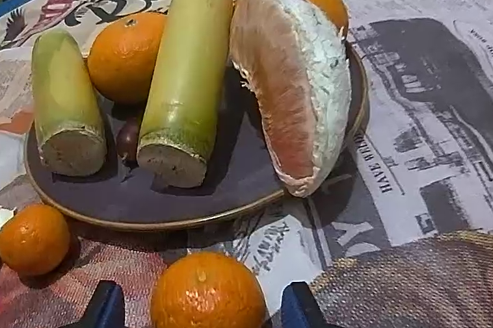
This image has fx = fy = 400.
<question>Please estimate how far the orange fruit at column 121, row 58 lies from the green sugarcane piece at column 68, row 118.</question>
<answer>approximately 52 millimeters</answer>
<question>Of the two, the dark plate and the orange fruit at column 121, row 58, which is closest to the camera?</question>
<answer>the dark plate</answer>
